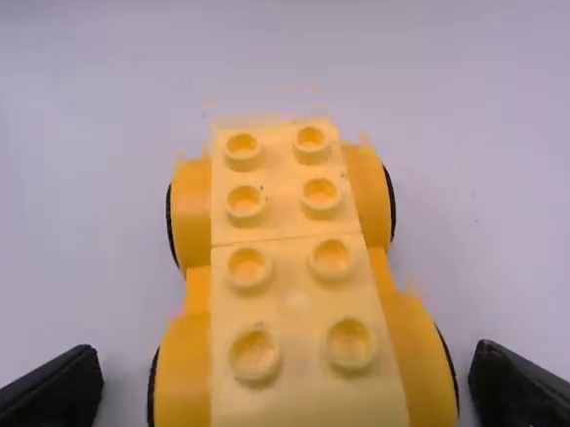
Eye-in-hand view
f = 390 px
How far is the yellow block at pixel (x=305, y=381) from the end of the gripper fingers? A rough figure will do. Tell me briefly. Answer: Right now, the yellow block at pixel (x=305, y=381) is 3 centimeters from the gripper tips.
